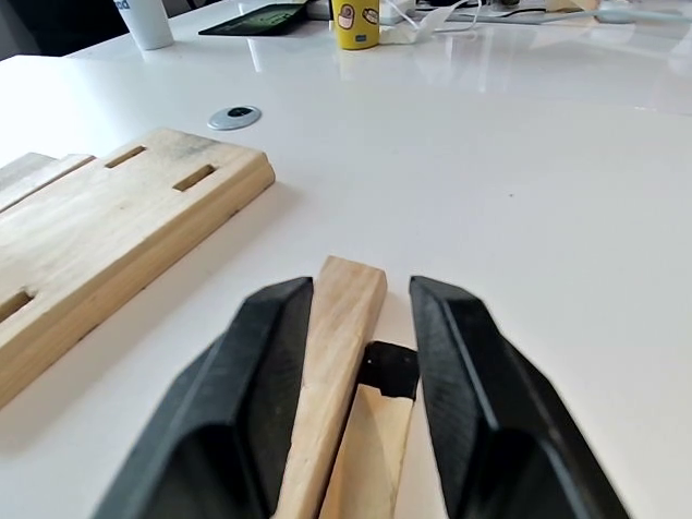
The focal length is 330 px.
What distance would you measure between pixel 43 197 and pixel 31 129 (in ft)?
0.88

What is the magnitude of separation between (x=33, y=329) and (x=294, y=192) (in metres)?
0.18

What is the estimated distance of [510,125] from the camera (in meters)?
0.31

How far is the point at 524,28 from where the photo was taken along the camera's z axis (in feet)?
1.75

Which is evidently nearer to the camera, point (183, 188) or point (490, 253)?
point (490, 253)

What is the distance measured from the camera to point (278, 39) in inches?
24.77

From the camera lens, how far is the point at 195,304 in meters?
0.20

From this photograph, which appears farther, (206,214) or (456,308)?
(206,214)

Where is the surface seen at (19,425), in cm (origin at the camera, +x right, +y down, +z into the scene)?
(-15.5, 7.9, 15.4)

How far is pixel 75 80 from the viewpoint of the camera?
0.57 meters

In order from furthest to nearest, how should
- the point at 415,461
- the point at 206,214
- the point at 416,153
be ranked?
the point at 416,153 → the point at 206,214 → the point at 415,461

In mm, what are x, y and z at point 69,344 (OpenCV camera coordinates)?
(-148, 45, 178)

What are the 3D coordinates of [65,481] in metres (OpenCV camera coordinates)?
(-0.118, 0.093, 0.136)

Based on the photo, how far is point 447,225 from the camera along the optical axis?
22.4 cm

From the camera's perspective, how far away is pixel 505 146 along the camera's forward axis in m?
0.29

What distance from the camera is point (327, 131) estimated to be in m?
0.34

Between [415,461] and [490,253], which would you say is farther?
[490,253]

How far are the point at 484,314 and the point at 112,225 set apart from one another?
0.767ft

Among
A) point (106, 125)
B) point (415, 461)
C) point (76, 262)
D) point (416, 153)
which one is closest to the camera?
point (415, 461)

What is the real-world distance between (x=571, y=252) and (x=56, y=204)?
0.35 m

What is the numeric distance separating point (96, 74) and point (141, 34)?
0.14 m

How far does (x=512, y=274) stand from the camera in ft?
0.62
